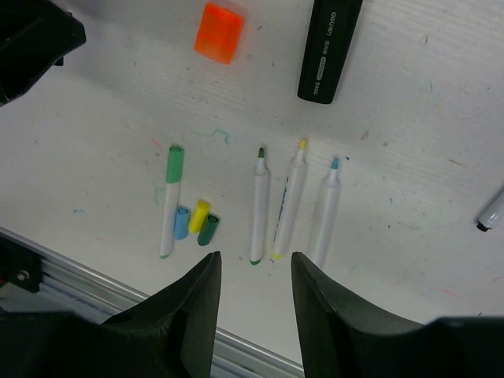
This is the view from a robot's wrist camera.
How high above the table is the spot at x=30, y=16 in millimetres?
75

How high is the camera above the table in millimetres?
221

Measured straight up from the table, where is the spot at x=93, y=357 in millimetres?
202

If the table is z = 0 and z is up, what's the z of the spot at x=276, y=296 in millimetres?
0

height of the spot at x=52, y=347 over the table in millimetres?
206

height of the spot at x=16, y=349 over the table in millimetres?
207

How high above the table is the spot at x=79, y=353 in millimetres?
203

